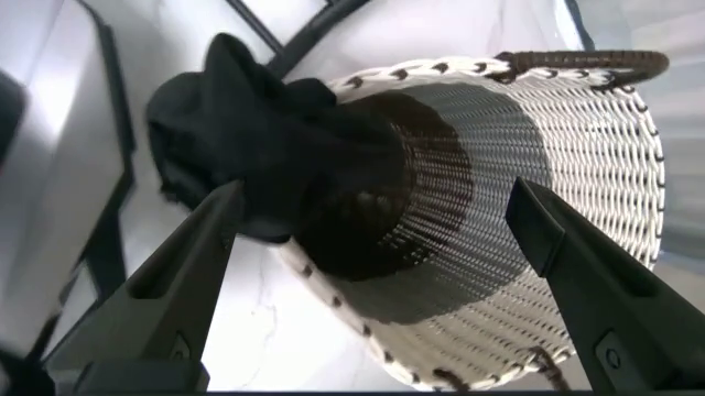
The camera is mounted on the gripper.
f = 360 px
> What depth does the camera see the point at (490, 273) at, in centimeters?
Somewhere near 57.2 cm.
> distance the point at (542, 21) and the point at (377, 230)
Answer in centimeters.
Around 69.1 cm, point to point.
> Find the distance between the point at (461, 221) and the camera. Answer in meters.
Roughly 0.692 m.
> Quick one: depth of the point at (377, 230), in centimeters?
Depth: 75.0 cm.
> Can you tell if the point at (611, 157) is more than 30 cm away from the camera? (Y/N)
Y
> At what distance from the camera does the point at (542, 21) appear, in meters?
0.894 m or so.
